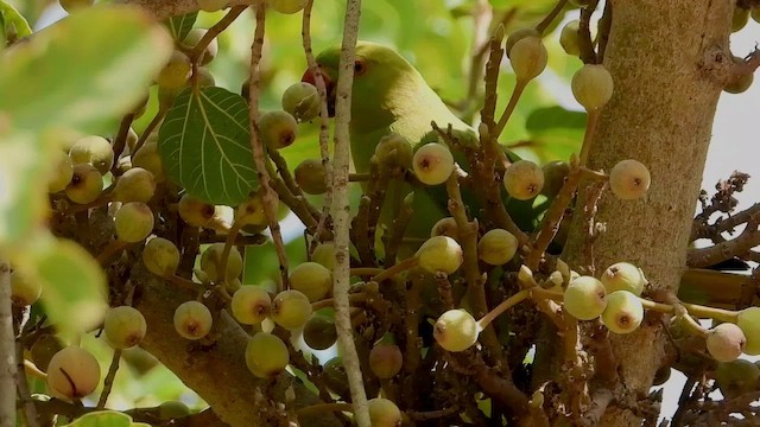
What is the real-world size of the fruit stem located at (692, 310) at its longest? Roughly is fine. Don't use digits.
Forty-one millimetres.
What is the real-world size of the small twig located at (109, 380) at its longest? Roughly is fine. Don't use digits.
Twenty-seven millimetres.
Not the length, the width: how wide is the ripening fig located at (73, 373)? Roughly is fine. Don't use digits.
Twenty-two millimetres.
